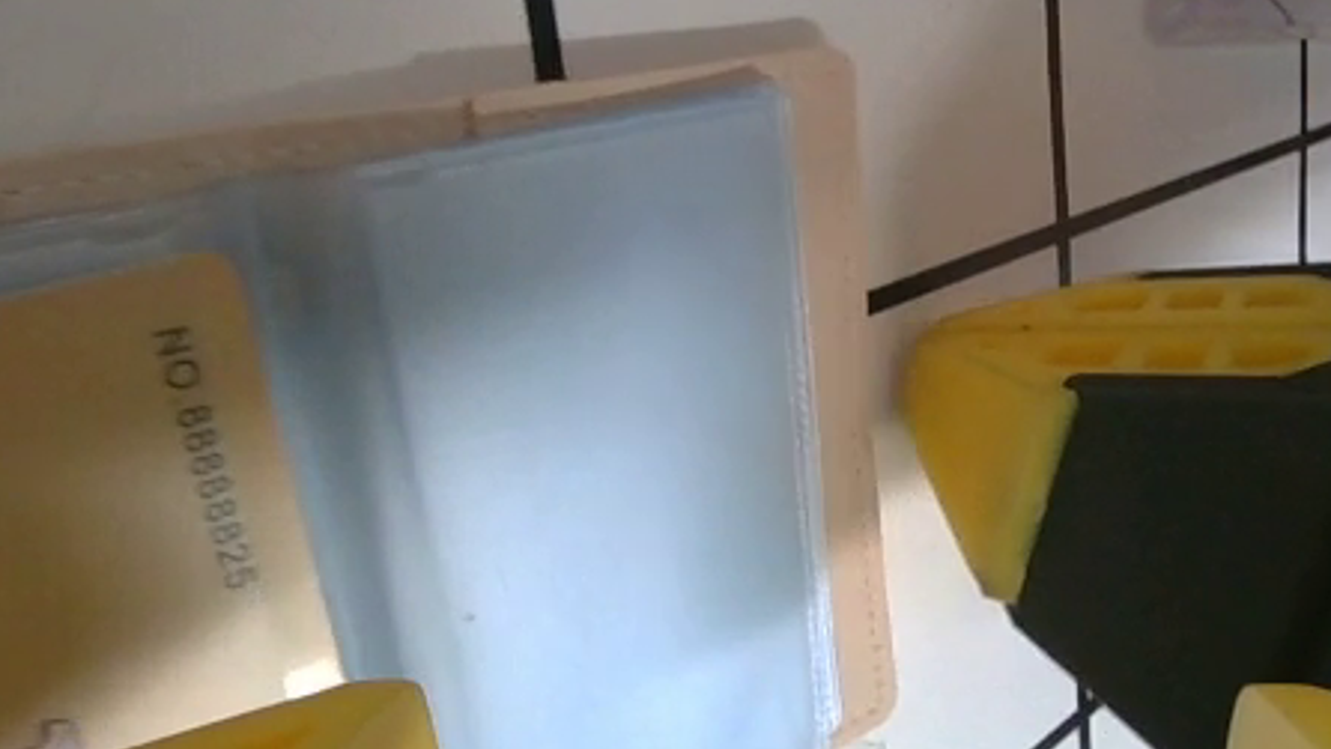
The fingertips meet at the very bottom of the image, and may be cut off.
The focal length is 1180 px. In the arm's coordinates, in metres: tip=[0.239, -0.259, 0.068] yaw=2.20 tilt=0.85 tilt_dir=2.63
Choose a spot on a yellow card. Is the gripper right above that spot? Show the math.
Yellow card: at (88, 547)
Going straight down, the gripper lands at: (493, 575)
Error right in the picture ≈ -0.040 m
Error up in the picture ≈ 0.013 m
Picture right, in the arm's axes = (cos(yaw), sin(yaw)) = (cos(2.20), sin(2.20)) = (-0.589, 0.808)
Picture up, in the arm's axes = (-sin(yaw), cos(yaw)) = (-0.808, -0.589)
Move = error right * picture right + error up * picture up = -0.040 * (-0.589, 0.808) + 0.013 * (-0.808, -0.589) = (0.013, -0.040) m
New position = tip + move = (0.239, -0.259) + (0.013, -0.040) = (0.252, -0.299) m
Length of the move = sqrt(0.013^2 + (-0.040)^2) = 0.042 m
Lined up (within 0.02 m)? 0.042 >= 0.02, so no
